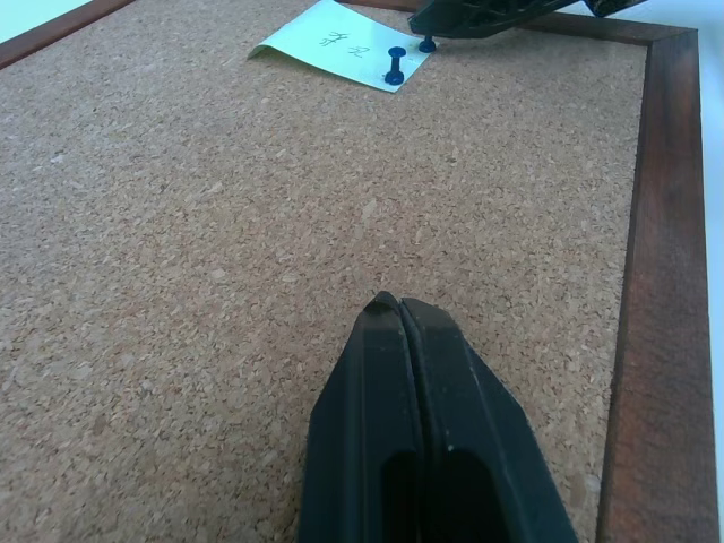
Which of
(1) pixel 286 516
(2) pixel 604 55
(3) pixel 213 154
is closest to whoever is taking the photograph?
(1) pixel 286 516

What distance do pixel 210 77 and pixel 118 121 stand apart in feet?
0.137

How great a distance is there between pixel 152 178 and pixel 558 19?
7.44 inches

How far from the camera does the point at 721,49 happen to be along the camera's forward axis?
0.191m

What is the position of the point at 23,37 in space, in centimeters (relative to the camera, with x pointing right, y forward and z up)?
(-16.0, 20.7, 11.2)

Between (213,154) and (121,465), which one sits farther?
(213,154)

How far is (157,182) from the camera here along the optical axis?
0.454 ft

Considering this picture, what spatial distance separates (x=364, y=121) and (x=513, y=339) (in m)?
0.095

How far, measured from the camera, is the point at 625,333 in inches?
3.94

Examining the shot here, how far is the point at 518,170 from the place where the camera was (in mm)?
137

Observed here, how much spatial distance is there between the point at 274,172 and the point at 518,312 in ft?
0.276

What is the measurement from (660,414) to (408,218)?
2.92 inches

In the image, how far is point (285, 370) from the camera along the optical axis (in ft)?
0.319

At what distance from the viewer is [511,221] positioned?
0.406 feet

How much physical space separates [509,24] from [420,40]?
0.124ft

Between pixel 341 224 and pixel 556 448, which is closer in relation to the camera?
pixel 556 448

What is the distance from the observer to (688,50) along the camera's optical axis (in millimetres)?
182

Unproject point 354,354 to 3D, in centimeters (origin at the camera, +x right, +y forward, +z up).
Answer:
(-0.1, 8.0, -1.4)

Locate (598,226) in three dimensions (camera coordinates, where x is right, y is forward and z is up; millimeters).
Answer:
(65, 121, 13)

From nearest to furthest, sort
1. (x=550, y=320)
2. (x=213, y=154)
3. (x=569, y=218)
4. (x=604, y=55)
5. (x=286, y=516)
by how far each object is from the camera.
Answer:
(x=286, y=516) → (x=550, y=320) → (x=569, y=218) → (x=213, y=154) → (x=604, y=55)

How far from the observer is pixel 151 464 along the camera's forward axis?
85 millimetres

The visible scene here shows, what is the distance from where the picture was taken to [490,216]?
12.5 cm

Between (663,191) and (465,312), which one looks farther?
(663,191)
